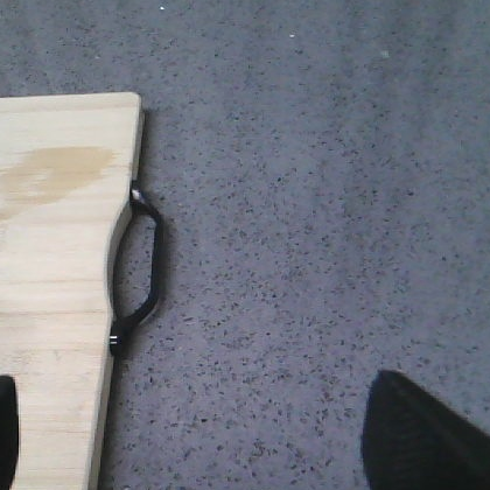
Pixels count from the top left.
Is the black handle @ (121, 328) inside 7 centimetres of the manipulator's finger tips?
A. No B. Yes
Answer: A.
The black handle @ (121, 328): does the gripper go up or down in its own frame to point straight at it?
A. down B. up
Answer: A.
